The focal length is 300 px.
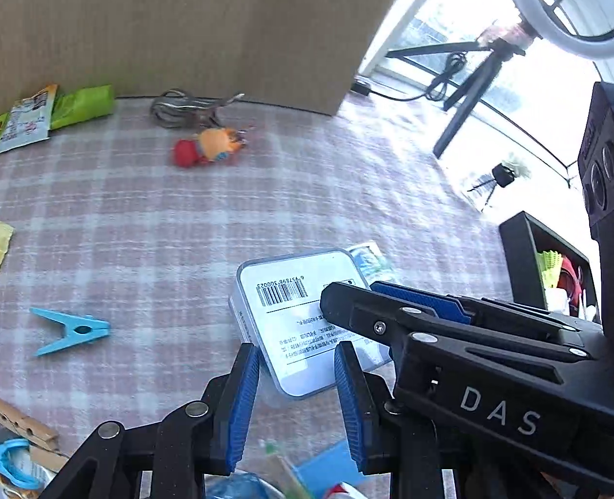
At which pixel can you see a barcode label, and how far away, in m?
[283, 292], 0.116 m

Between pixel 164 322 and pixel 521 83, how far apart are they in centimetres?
68.9

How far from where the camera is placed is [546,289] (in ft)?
0.929

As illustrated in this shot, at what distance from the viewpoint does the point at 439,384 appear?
0.063 m

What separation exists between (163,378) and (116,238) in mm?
88

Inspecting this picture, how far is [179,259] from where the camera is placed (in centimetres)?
16.7

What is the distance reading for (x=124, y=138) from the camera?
0.595 feet

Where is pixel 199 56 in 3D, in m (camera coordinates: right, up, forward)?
(-0.083, 0.155, 0.192)

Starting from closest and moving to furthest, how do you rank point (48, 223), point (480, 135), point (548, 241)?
1. point (48, 223)
2. point (548, 241)
3. point (480, 135)

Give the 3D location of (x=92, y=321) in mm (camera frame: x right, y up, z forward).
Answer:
(-115, -36, 128)

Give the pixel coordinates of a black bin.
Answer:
[543, 263]

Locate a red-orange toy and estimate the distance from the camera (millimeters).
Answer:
(206, 151), 189 millimeters

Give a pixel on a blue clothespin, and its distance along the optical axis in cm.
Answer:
(70, 332), 11.8 cm

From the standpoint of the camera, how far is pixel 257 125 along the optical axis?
0.232 metres

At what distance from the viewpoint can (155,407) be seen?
0.425 feet

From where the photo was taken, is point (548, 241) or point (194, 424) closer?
point (194, 424)

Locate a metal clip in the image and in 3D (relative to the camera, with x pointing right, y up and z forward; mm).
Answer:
(187,110), at (-85, 102, 187)

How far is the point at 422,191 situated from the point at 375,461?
10.57 inches

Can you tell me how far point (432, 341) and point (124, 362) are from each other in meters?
0.150

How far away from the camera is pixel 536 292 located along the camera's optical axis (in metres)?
0.267

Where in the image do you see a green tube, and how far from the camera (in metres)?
(84, 105), 0.164 metres

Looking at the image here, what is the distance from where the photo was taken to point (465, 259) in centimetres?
27.1

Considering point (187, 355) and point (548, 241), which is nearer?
point (187, 355)
